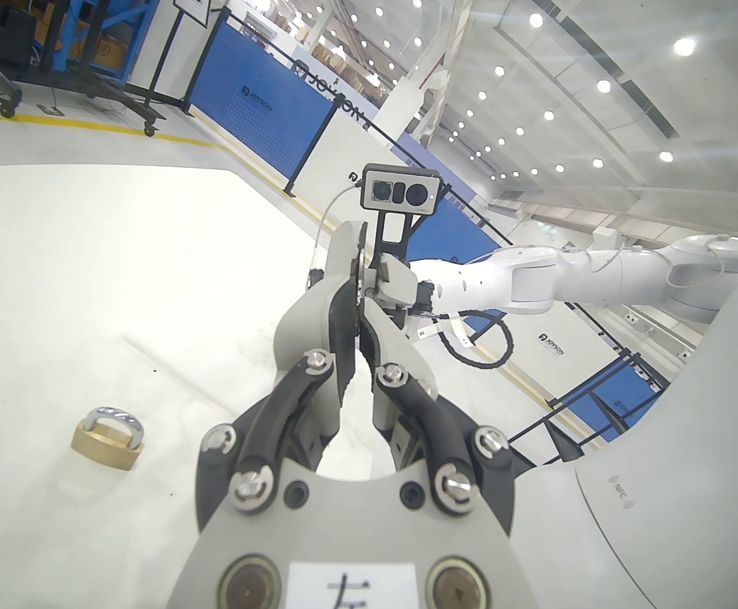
- estimated depth of the point at (154, 112): 2.26 meters
- the point at (237, 436) z-depth: 0.07 meters
- the point at (569, 418) / the brass padlock near (107, 440) distance: 5.39 meters
